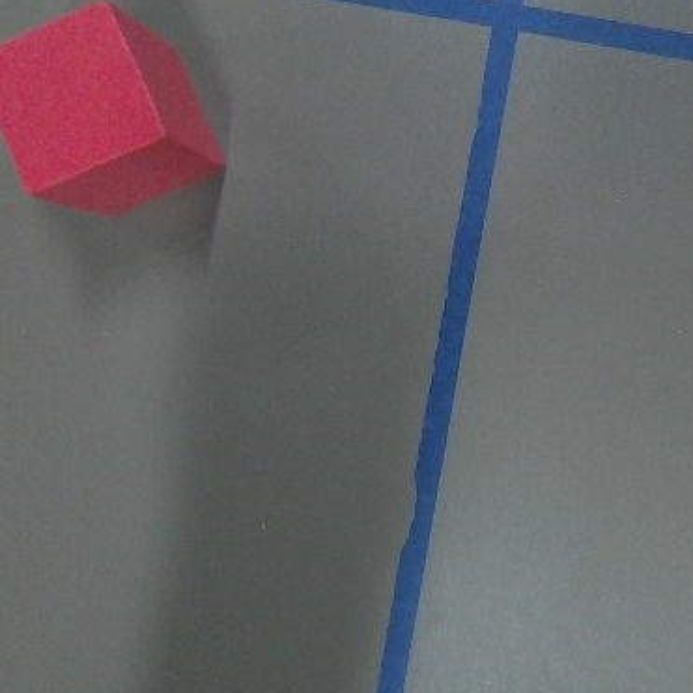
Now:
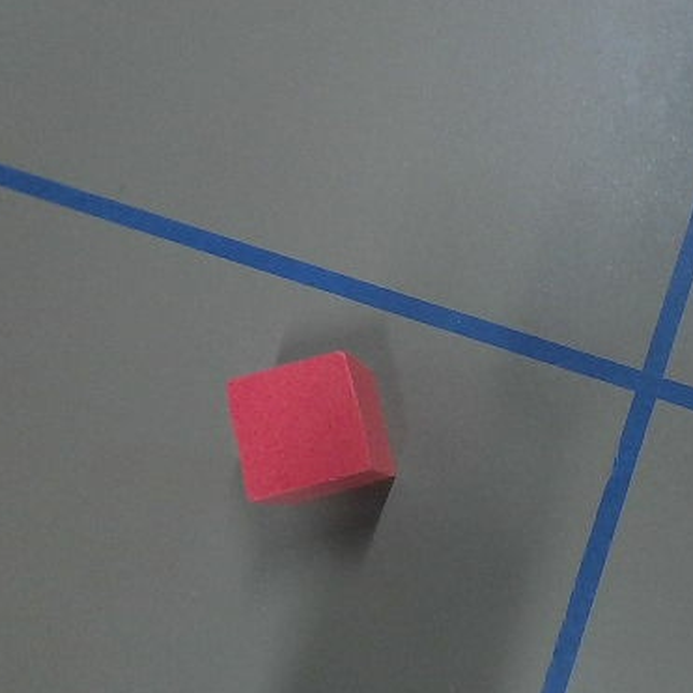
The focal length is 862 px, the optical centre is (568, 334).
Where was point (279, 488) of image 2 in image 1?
[59, 171]
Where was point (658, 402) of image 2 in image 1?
[521, 35]
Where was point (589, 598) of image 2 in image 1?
[470, 270]
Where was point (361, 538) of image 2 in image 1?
[200, 243]
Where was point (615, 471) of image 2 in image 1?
[480, 124]
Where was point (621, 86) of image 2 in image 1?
out of view
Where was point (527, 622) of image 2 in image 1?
[405, 306]
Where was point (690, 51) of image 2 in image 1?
out of view
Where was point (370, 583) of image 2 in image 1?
[220, 290]
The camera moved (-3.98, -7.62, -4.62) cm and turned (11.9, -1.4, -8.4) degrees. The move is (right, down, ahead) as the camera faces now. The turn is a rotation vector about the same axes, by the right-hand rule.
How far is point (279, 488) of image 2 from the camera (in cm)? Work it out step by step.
In image 1: (59, 171)
Lens distortion: small
Without the rotation = (59, 171) rotated by (-11.9, 1.4, 8.4) degrees = (115, 284)
Shift in y = 284 - 488 = -204 px
Pixels from centre = 284 - 334 = -50 px
Depth = (focal length * move down - pixels from centre * move ahead) / shift = (862 * (-7.62) - (-50) * (-4.62)) / (-204) = (-6568.44 - 231) / (-204) = -6799.44 / (-204) = 33.3 cm
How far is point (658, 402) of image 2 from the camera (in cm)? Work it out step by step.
In image 1: (521, 35)
Lens distortion: small
Without the rotation = (521, 35) rotated by (-11.9, 1.4, 8.4) degrees = (573, 222)
Shift in y = 222 - 402 = -180 px
Pixels from centre = 222 - 334 = -112 px
Depth = (focal length * move down - pixels from centre * move ahead) / shift = (862 * (-7.62) - (-112) * (-4.62)) / (-180) = (-6568.44 - 517.44) / (-180) = -7085.88 / (-180) = 39.4 cm
